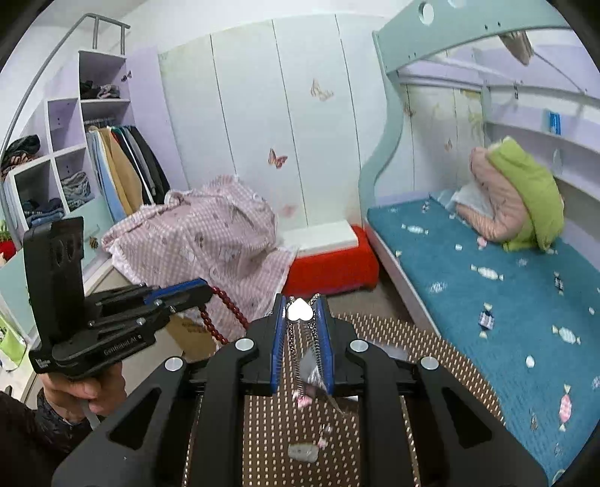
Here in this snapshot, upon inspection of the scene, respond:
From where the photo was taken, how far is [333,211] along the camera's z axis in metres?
1.543

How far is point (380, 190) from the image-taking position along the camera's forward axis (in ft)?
4.812

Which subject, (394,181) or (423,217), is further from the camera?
(394,181)

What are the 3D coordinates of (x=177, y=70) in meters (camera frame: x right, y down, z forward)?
(-0.787, -1.116, 1.012)

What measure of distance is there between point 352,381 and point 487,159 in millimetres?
1381

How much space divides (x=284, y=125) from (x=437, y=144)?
1.058m

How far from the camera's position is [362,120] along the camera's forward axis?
49.36 inches

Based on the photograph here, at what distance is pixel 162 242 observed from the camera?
2.481 feet

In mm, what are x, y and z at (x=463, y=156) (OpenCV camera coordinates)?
(1229, -662, 1330)

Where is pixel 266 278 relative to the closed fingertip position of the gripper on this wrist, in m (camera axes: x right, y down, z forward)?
(-0.183, 0.152, 1.134)

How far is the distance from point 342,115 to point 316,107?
6.51 inches

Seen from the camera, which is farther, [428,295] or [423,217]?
[423,217]

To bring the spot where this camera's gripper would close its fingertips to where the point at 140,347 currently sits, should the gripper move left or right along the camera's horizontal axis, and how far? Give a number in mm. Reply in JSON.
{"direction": "left", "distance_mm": 103}

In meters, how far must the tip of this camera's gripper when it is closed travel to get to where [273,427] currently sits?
0.273

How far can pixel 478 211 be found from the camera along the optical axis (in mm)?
1007

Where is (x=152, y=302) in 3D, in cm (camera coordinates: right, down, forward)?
(-11.6, 4.6, 15.2)

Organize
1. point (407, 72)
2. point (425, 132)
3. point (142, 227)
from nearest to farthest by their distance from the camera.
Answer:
1. point (142, 227)
2. point (407, 72)
3. point (425, 132)

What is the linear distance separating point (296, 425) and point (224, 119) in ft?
4.859

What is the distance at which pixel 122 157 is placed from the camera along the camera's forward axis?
0.878 metres

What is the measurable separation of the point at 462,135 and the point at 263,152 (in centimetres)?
145.1

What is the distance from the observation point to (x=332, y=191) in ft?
4.847

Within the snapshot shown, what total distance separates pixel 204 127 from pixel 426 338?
1509mm

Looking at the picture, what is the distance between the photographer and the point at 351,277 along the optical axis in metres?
1.366

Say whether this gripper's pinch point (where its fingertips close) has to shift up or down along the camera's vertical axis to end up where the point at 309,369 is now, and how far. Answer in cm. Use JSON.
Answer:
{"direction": "down", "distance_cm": 13.5}

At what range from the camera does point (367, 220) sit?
4.832 feet

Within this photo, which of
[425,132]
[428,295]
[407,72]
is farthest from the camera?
[425,132]

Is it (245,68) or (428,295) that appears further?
(245,68)
